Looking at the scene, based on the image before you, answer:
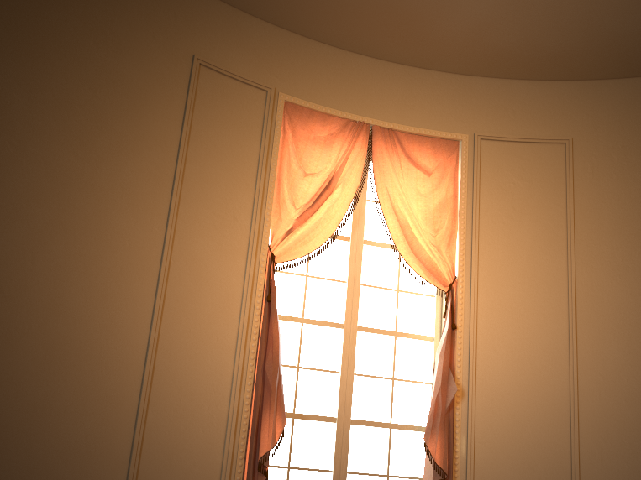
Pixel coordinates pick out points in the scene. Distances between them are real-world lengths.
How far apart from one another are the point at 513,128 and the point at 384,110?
0.95 meters

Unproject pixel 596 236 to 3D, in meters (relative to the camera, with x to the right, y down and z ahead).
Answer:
(1.89, -0.03, 5.00)

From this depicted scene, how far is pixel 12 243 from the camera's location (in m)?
3.77

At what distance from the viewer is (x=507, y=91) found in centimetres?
549

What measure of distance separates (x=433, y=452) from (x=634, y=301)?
5.50 ft

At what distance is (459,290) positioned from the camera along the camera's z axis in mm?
4949

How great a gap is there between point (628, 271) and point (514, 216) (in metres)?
0.85

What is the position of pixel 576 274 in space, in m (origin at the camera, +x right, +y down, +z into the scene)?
(1.73, 0.23, 4.93)

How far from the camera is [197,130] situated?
15.4ft

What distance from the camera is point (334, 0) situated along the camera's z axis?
4.92 m

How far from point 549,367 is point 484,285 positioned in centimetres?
69

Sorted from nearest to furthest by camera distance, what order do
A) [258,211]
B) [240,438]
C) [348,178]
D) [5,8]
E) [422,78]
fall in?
[5,8] → [240,438] → [258,211] → [348,178] → [422,78]

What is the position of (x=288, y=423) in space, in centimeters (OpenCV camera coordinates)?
(-20, 115, 464)

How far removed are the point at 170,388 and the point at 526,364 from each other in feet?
7.41

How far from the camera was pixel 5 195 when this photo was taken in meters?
3.79

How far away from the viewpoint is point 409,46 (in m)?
5.29

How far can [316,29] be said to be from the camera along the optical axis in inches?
206

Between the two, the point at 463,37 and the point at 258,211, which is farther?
the point at 463,37

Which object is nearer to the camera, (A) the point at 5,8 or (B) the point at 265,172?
(A) the point at 5,8

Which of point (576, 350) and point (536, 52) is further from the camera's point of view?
point (536, 52)

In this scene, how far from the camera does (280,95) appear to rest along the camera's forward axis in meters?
5.07

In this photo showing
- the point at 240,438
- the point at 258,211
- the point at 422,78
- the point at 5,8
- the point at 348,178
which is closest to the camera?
the point at 5,8

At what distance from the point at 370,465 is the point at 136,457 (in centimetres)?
152
